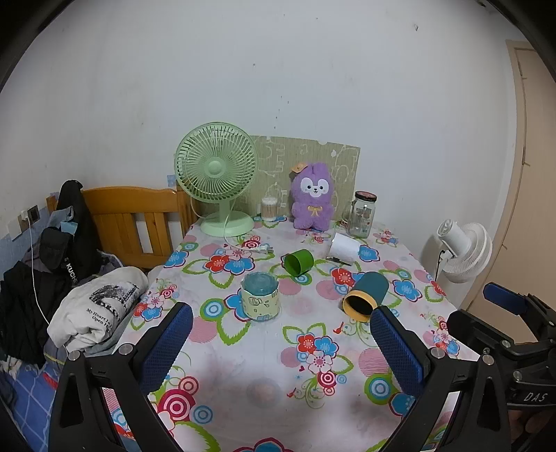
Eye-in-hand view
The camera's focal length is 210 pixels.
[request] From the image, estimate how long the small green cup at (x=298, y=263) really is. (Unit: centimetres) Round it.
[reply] 7 cm.
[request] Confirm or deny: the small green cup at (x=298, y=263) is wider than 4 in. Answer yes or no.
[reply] No.
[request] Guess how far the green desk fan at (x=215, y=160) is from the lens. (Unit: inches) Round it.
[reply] 19 in.
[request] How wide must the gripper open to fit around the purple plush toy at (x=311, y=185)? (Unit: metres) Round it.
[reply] 0.12 m.
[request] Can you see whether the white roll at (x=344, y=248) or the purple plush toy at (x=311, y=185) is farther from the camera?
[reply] The purple plush toy.
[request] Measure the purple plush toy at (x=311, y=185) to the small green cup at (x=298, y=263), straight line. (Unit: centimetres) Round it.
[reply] 29 cm.
